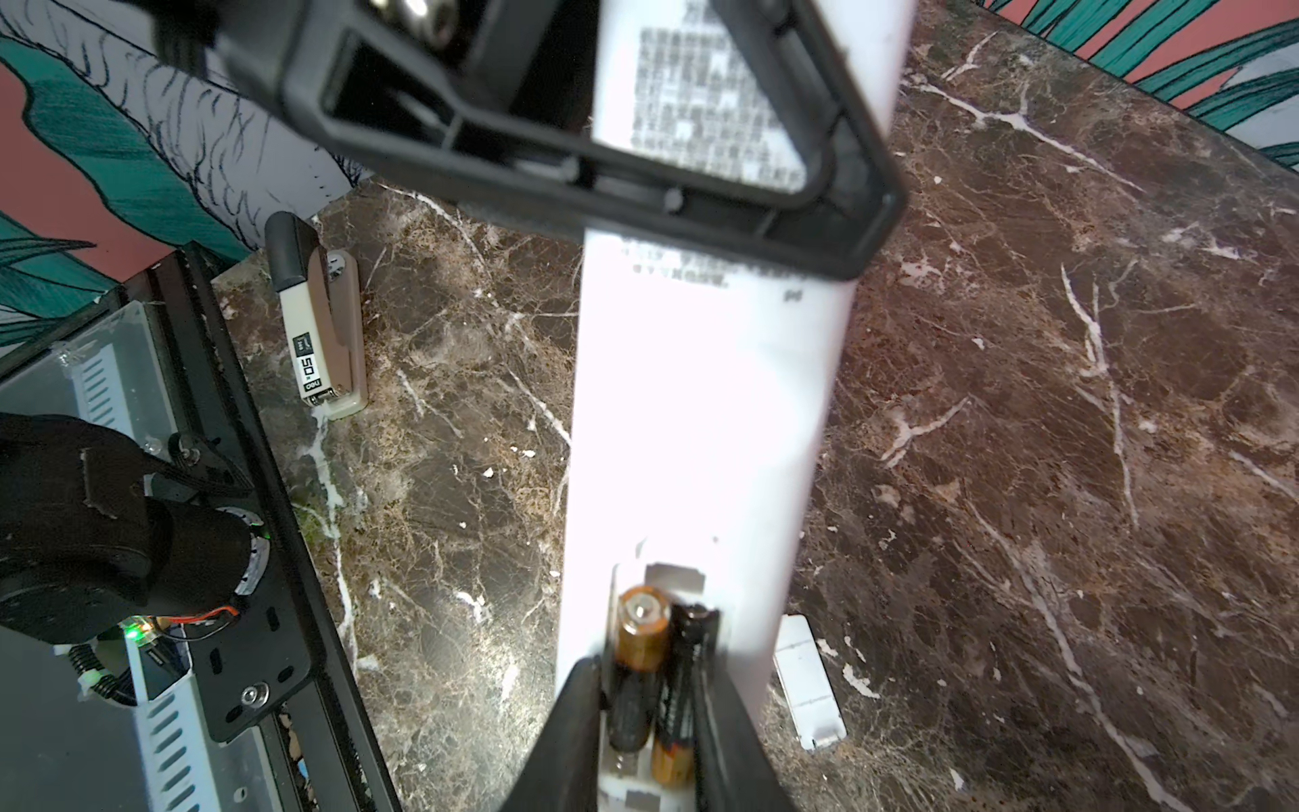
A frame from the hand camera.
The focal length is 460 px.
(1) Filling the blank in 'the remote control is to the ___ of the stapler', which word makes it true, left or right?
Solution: right
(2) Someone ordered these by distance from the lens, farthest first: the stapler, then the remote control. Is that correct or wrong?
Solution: correct
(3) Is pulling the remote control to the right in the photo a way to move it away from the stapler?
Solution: yes
